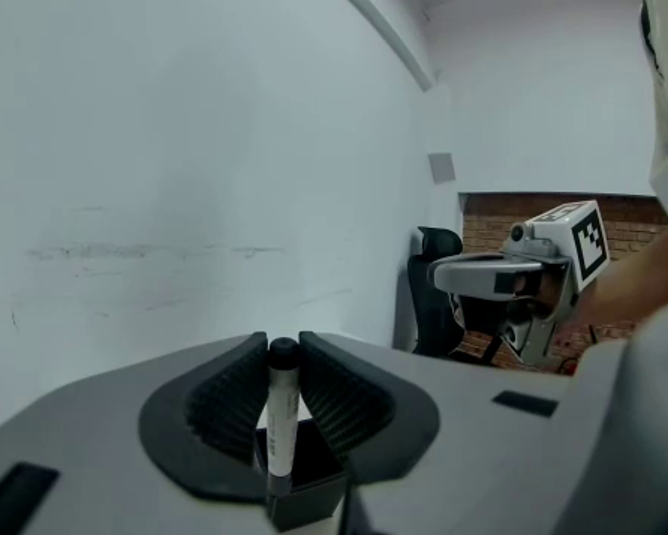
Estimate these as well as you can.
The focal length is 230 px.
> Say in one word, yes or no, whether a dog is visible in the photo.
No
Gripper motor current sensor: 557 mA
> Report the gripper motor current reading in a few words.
557 mA
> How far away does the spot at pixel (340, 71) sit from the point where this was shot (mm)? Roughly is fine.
Its depth is about 589 mm.
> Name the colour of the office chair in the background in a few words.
Black
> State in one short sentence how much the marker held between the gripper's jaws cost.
I can't tell the marker's price from the photo.
